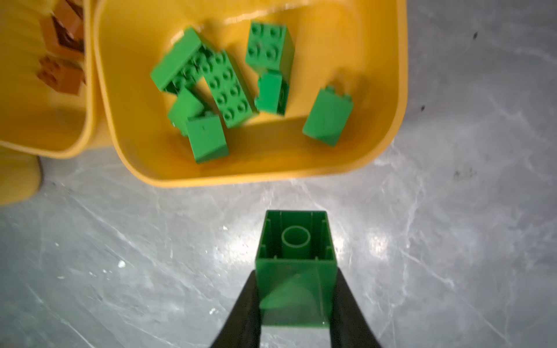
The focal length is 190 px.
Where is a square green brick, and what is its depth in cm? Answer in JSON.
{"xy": [296, 285], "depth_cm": 7.7}
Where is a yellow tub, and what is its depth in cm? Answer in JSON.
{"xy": [349, 35], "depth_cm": 18.2}
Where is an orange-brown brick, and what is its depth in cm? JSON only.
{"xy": [59, 74], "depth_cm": 22.6}
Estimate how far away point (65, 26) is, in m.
0.201
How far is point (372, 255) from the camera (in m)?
0.211
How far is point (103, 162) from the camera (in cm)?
26.1
